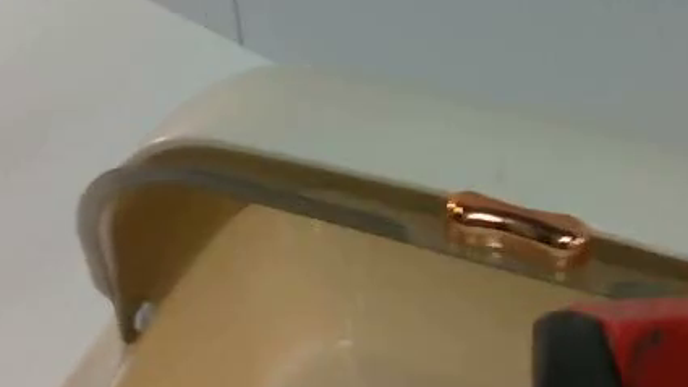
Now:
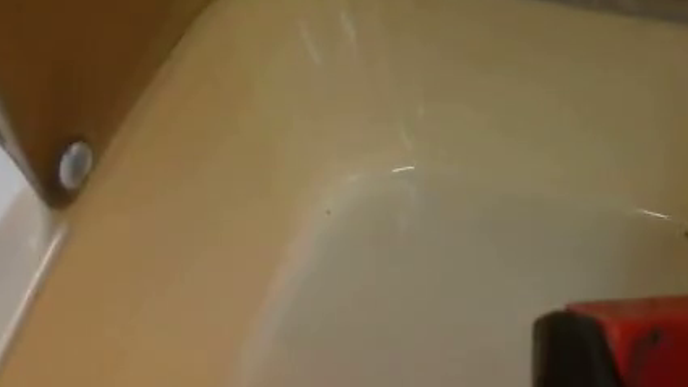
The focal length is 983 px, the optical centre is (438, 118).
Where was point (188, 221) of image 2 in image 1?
[197, 361]
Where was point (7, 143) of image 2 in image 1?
[115, 300]
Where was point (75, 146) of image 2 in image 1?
[145, 304]
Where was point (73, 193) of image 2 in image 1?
[139, 333]
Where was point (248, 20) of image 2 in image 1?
[250, 228]
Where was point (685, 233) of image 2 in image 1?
out of view
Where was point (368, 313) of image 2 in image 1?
out of view
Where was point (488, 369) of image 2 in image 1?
out of view
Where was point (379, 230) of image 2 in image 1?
[322, 381]
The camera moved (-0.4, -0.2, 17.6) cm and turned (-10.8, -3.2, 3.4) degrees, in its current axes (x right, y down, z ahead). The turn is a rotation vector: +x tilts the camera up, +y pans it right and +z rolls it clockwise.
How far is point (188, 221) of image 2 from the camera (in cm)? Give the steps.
Match in image 1: (197, 361)
Lens distortion: small
Without the rotation = (197, 361) rotated by (10.8, 3.2, -3.4) degrees = (269, 181)
Shift in x = 269 - 188 = 81 px
Pixels from centre = 269 - 438 = -169 px
Depth = (focal length * move right - pixels from centre * move ahead) / shift = (983 * (-0.4) - (-169) * 17.6) / 81 = (-393.2 - (-2974.4)) / 81 = 2581.2 / 81 = 31.9 cm
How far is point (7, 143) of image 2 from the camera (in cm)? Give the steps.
Match in image 1: (115, 300)
Lens distortion: small
Without the rotation = (115, 300) rotated by (10.8, 3.2, -3.4) degrees = (186, 128)
Shift in x = 186 - 7 = 179 px
Pixels from centre = 186 - 438 = -252 px
Depth = (focal length * move right - pixels from centre * move ahead) / shift = (983 * (-0.4) - (-252) * 17.6) / 179 = (-393.2 - (-4435.2)) / 179 = 4042 / 179 = 22.6 cm
